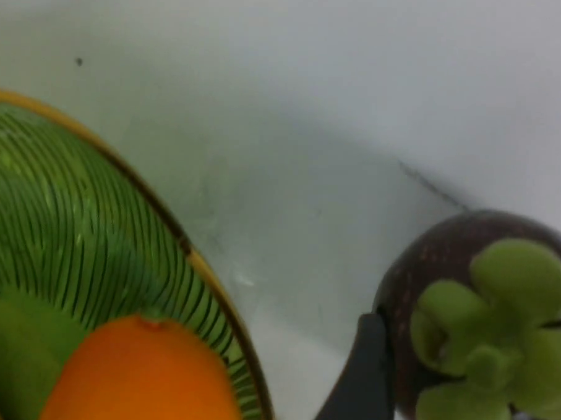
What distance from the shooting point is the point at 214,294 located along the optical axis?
173 millimetres

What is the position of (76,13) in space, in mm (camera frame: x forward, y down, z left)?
(225, -75, 78)

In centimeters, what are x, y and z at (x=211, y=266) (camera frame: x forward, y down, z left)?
(21.2, 2.1, 2.5)

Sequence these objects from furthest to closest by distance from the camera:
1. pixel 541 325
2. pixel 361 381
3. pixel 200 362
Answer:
pixel 200 362 > pixel 541 325 > pixel 361 381

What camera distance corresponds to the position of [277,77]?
20.2cm

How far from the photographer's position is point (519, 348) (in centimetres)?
11.5

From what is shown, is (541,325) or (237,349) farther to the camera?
(237,349)

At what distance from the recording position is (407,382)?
12.6 cm

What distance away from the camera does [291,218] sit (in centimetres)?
20.2

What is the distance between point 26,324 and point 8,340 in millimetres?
11

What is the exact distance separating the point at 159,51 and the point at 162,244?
78 mm

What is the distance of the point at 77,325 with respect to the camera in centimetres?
22.3

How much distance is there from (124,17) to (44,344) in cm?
13.0

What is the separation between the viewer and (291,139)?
201 millimetres

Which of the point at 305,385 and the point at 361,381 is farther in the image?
the point at 305,385

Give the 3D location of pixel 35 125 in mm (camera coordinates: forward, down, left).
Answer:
(187, -27, 77)

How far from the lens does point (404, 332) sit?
128mm

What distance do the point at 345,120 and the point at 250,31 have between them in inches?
1.87

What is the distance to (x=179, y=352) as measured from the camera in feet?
0.544

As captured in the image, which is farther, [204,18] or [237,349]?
[204,18]

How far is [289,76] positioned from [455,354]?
11.9 cm

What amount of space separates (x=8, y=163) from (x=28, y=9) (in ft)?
0.228

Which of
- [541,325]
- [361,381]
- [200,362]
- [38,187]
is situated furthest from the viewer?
[38,187]
